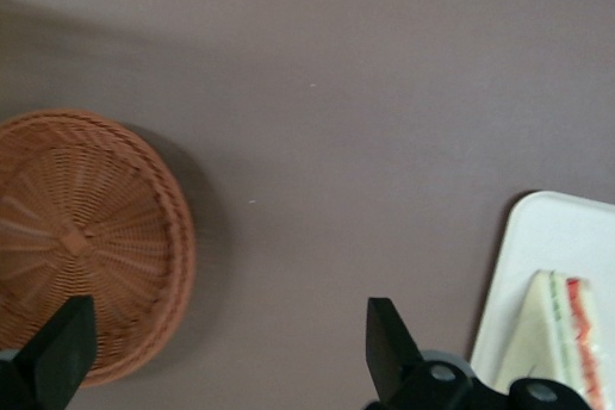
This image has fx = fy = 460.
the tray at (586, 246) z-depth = 463 millimetres
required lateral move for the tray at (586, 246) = right
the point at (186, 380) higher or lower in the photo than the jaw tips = lower
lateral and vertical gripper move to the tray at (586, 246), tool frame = right 334 millimetres, down 87 millimetres
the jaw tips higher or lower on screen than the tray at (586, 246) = lower
